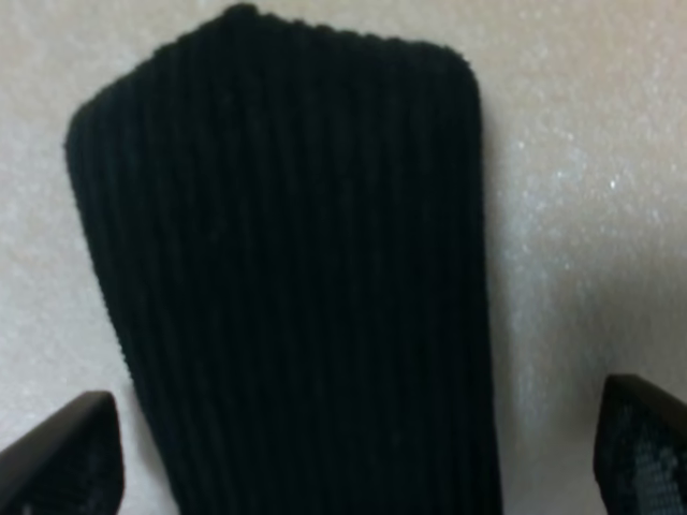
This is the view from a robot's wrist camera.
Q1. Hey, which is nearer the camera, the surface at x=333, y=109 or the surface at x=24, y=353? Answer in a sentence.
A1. The surface at x=333, y=109 sits closer.

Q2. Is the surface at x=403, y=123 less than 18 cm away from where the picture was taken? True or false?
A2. True.

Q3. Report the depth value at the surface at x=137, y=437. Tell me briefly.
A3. 13.7 cm or so.

